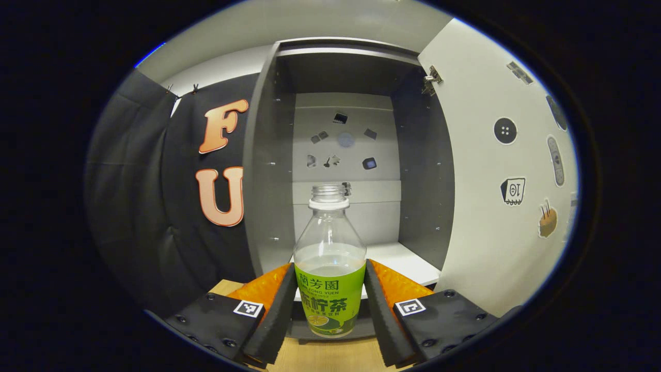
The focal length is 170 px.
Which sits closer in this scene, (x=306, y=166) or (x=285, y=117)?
(x=285, y=117)

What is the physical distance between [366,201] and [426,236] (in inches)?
8.69

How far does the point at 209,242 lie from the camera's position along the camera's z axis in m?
0.662

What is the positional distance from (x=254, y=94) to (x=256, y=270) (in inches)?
12.79

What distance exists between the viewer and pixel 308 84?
0.450 meters

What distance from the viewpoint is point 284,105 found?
0.373 m

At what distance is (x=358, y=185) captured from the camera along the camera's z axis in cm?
50.1

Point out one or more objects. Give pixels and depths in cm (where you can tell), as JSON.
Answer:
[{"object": "cabinet door", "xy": [496, 181]}, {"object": "open grey cabinet", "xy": [343, 155], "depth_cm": 51.4}, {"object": "clear bottle", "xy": [329, 268]}]

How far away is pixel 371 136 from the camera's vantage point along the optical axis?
0.520 metres

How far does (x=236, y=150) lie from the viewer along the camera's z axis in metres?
0.654

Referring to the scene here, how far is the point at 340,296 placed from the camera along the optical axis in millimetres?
103

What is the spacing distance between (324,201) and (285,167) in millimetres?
325

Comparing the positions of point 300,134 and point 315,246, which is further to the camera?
point 300,134

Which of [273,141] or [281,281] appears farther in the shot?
[273,141]

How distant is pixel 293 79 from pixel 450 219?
0.607m

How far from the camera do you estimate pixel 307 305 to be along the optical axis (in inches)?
4.45

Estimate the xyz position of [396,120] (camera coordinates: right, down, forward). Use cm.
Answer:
(23.7, -26.8, 50.5)

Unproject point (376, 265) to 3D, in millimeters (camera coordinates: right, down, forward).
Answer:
(40, 76, 124)
